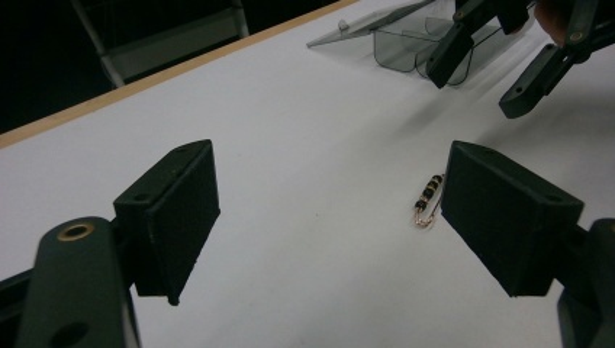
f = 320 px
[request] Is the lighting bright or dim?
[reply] Dim
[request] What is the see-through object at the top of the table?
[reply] It is a clear plastic box with its lid open.
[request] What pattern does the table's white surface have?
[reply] Plain, with no pattern
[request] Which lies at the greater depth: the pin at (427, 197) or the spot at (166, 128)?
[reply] the spot at (166, 128)
